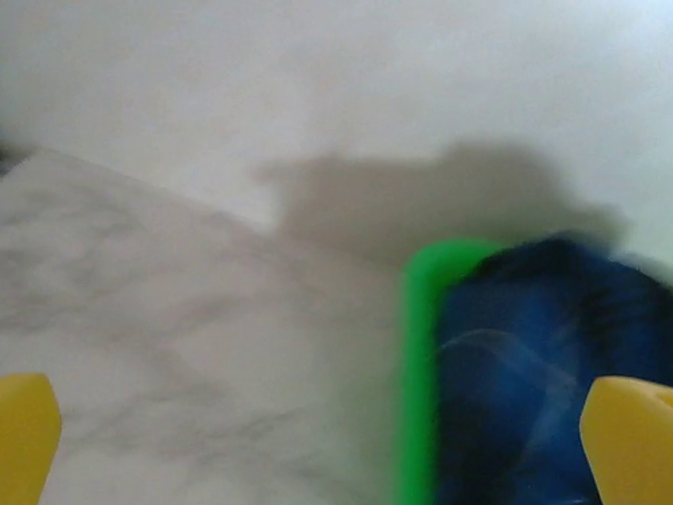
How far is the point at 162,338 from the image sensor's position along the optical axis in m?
0.36

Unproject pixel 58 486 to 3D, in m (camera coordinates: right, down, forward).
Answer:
(-0.153, 0.129, 0.281)

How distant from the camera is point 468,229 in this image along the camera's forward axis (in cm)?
44.7

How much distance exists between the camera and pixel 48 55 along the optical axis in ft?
1.30

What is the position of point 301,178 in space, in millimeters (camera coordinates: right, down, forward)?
(-30, -62, 438)

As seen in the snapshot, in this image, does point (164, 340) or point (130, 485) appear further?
point (164, 340)

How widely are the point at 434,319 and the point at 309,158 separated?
171mm

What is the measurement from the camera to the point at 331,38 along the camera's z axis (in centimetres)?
35.3

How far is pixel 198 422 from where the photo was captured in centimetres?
33.1

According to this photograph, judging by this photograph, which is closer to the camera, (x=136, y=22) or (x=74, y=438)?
(x=74, y=438)

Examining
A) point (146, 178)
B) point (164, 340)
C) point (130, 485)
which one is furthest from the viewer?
point (146, 178)

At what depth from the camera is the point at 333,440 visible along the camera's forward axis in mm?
351

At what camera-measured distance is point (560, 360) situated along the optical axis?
0.29 m

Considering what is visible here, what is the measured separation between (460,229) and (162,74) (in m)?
0.27

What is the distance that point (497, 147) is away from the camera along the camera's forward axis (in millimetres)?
390

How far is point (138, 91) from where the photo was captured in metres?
0.41

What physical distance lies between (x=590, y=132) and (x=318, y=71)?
19.7 cm

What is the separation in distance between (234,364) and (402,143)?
0.675ft

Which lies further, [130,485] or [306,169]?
[306,169]

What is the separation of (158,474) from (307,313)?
0.16 metres

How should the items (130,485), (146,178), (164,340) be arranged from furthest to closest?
(146,178) > (164,340) > (130,485)

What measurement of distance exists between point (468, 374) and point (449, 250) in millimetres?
113

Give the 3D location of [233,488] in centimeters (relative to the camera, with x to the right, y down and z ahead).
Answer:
(-6.2, 14.0, 31.0)
